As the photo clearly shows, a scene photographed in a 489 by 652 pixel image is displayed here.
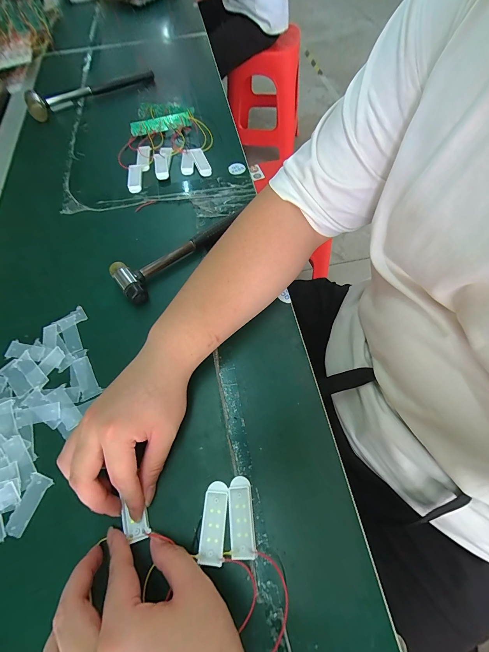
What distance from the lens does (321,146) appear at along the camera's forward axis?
0.282 meters

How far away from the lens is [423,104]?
206 millimetres

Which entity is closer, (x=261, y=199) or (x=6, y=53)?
(x=261, y=199)

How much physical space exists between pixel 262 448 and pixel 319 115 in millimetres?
2403

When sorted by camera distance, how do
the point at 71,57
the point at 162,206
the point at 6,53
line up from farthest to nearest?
the point at 71,57
the point at 6,53
the point at 162,206

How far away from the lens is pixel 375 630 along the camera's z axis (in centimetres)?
20.9

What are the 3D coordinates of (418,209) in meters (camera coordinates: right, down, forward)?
(0.140, -0.094, 0.227)

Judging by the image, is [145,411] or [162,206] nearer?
[145,411]

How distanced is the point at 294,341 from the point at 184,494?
185 millimetres

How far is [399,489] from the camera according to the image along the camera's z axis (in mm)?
321

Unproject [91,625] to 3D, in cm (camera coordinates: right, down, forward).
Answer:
(-9.6, 18.8, 17.5)

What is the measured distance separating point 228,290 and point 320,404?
149 millimetres

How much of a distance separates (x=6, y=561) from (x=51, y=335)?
0.209 metres

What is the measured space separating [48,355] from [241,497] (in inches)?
9.79

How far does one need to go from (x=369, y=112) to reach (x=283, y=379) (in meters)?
0.255

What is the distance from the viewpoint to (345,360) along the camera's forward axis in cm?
36.1

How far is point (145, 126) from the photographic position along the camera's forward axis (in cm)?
50.0

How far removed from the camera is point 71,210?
424 mm

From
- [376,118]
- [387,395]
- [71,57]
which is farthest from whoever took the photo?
[71,57]

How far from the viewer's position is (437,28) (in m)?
0.195

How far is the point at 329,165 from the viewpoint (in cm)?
27.9

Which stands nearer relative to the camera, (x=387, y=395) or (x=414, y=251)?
(x=414, y=251)

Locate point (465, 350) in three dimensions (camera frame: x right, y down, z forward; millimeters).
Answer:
(178, 20, 227)
